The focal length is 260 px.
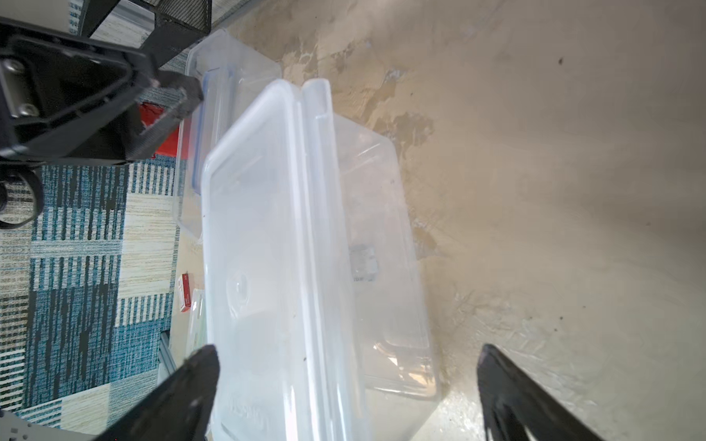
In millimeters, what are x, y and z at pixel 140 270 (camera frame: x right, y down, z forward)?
(-559, 123, 688)

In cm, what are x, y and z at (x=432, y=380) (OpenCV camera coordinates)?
(6.3, 11.9, 21.7)

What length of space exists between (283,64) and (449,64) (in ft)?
0.93

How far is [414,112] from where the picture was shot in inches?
9.70

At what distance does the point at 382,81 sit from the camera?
0.27 m

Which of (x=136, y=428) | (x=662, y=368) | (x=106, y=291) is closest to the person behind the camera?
(x=136, y=428)

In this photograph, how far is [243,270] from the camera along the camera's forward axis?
0.606ft

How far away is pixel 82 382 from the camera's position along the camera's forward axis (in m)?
0.64

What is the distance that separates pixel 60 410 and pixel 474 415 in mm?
920

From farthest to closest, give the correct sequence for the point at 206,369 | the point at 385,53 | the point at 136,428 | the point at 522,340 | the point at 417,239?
1. the point at 385,53
2. the point at 417,239
3. the point at 522,340
4. the point at 206,369
5. the point at 136,428

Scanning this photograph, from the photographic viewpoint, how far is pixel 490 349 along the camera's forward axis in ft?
0.30

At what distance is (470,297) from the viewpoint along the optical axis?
20.0 cm

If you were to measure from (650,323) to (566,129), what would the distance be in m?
0.11

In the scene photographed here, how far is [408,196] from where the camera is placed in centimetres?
24.3

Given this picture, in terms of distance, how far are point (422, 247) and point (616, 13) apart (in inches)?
7.11

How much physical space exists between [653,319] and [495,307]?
0.241 feet

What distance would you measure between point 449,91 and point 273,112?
151 millimetres

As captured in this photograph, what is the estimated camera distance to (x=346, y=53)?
1.020 ft

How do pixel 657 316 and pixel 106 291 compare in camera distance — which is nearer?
pixel 657 316

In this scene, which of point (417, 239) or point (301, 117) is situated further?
point (417, 239)

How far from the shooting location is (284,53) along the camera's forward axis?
0.41m

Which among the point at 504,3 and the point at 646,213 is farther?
the point at 504,3

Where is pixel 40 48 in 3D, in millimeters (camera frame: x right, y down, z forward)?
(-156, -80, 126)
